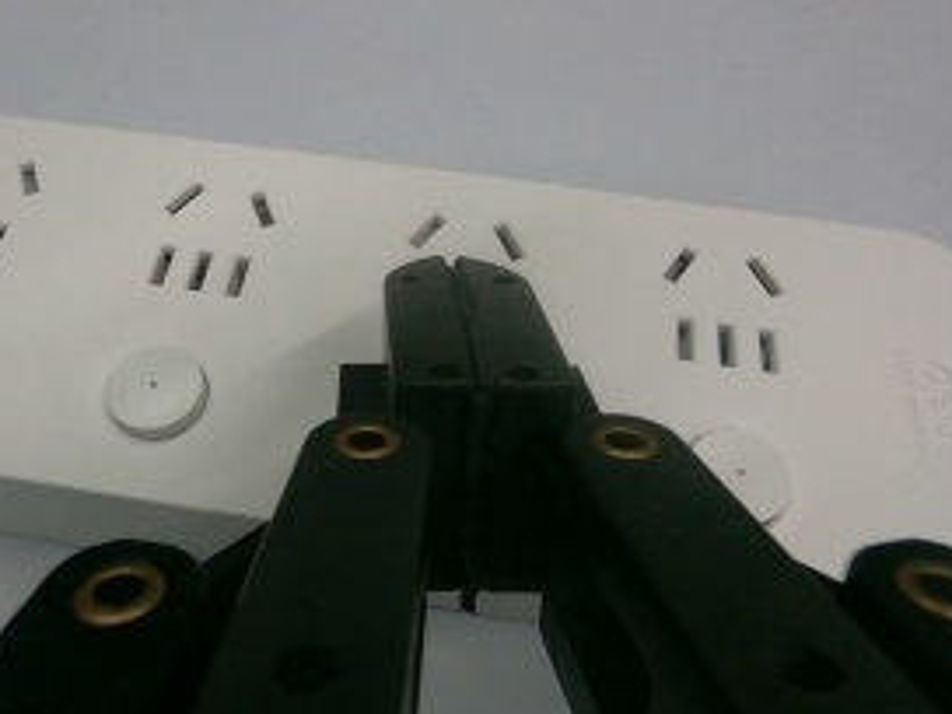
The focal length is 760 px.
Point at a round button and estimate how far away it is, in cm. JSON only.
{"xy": [155, 383], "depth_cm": 11.1}
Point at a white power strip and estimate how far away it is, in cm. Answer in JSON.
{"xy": [43, 323], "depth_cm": 11.8}
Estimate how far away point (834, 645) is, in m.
0.053
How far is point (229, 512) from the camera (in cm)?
10.4
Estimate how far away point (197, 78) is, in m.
0.194
